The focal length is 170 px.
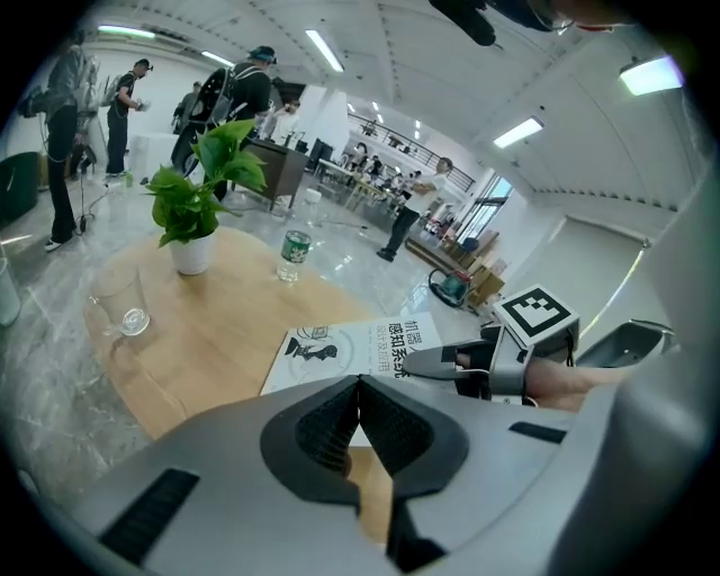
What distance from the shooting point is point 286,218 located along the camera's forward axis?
202.2 centimetres

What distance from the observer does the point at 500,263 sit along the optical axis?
7.599 feet

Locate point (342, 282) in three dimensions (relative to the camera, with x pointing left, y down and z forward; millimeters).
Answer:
(163, -69, 1532)

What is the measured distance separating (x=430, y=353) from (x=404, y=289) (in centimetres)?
188.8

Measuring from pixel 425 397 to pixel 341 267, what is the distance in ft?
5.589

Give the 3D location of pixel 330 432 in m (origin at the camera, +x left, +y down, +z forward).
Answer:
(0.016, 0.074, 0.072)

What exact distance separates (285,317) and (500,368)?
327 millimetres

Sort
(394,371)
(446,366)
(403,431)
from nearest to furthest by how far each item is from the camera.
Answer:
(403,431) → (446,366) → (394,371)

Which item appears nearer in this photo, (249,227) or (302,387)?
(302,387)

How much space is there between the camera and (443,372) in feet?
0.521

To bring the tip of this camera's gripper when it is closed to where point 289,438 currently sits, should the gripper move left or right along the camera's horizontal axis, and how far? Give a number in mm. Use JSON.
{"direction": "left", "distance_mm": 32}

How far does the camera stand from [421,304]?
1928 mm

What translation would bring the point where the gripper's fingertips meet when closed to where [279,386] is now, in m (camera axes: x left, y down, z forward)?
(0.123, 0.083, 0.099)

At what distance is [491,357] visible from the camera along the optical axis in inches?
5.33

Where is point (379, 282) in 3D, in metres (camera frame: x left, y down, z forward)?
(-0.211, -0.083, 1.846)

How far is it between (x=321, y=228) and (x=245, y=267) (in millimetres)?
2117

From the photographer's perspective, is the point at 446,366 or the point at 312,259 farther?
the point at 312,259

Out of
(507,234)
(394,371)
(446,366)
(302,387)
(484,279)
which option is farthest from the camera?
(507,234)

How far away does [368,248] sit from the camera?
8.279 feet

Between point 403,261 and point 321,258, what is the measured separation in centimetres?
159.5

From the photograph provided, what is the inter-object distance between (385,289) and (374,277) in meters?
0.201

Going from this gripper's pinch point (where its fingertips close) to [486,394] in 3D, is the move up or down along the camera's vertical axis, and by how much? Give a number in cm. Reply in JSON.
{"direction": "down", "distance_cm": 5.3}

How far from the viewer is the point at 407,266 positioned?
273.4 centimetres

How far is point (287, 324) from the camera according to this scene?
0.302 m

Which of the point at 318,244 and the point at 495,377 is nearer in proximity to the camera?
the point at 495,377

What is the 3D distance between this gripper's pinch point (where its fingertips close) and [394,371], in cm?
12.2

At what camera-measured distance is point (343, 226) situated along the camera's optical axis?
2.779 m
